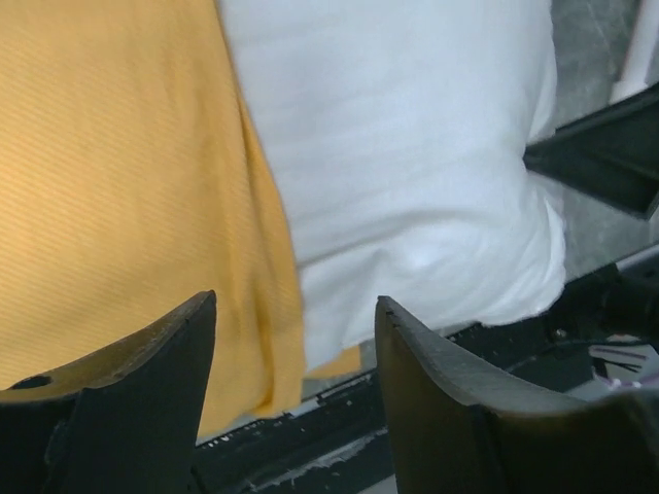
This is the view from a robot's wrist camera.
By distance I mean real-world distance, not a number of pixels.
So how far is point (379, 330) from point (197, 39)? 12.8 cm.
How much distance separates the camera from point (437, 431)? 7.3 cm.
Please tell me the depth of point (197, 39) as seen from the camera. 16.8 cm.
